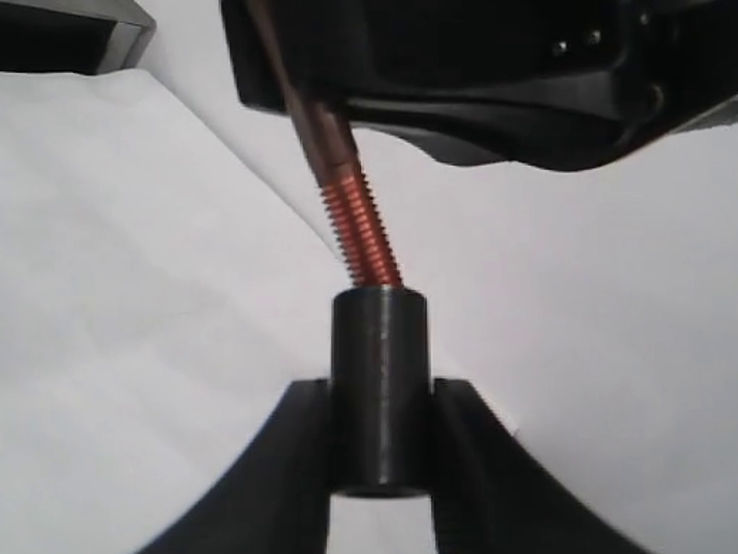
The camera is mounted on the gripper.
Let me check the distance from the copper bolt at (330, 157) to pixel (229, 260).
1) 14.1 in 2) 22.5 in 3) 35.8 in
2
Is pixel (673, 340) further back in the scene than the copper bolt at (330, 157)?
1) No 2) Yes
2
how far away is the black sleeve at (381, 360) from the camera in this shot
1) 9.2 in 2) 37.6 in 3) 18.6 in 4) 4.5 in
4
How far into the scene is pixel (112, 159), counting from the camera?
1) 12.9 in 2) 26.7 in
2
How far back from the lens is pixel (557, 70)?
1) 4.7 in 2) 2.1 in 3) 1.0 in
1
